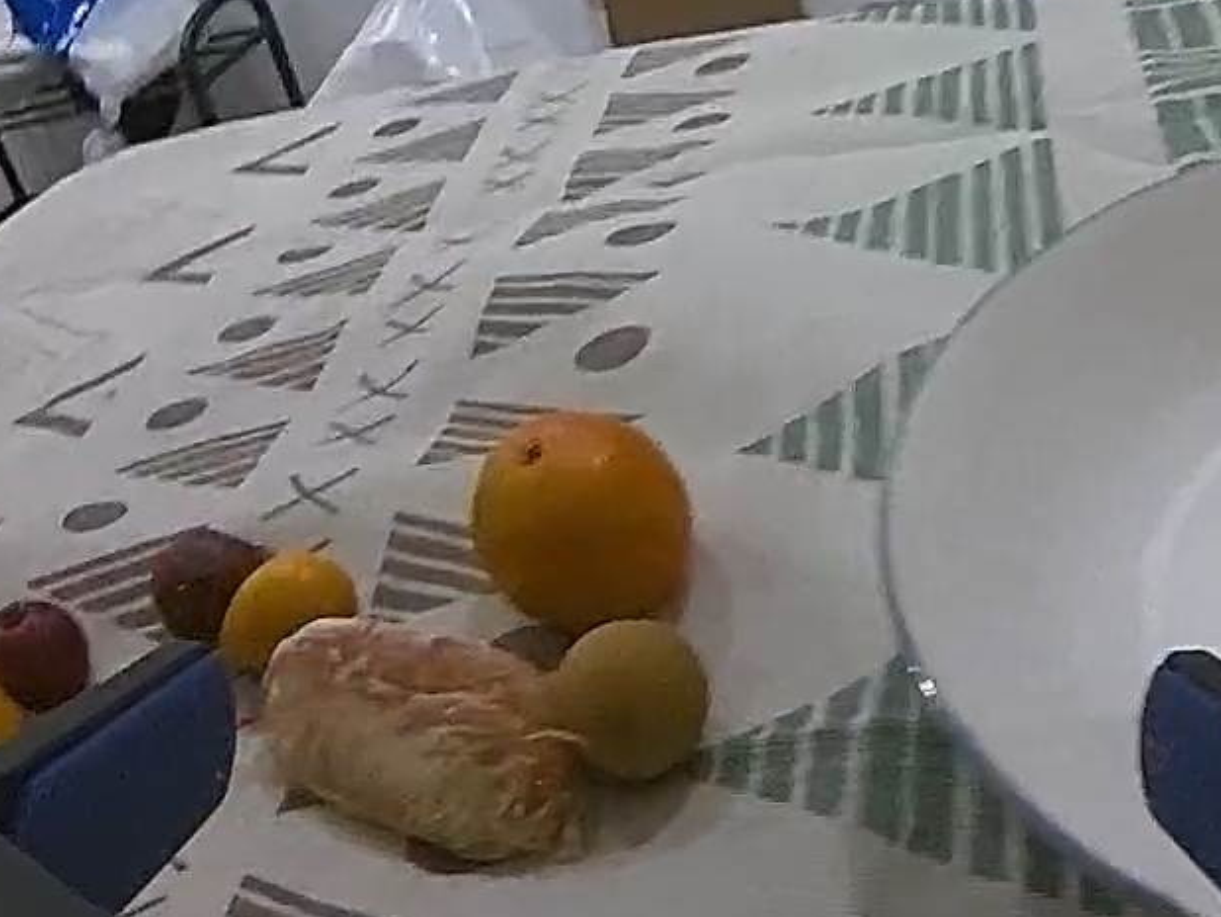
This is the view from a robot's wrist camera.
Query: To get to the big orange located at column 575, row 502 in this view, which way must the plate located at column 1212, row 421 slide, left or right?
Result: left
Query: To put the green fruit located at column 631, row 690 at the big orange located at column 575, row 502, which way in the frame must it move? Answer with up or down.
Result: up
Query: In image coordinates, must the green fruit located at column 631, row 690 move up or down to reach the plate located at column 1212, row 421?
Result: up
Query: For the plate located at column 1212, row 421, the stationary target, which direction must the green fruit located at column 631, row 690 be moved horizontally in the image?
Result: right
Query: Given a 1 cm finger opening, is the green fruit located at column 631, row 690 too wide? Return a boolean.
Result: true
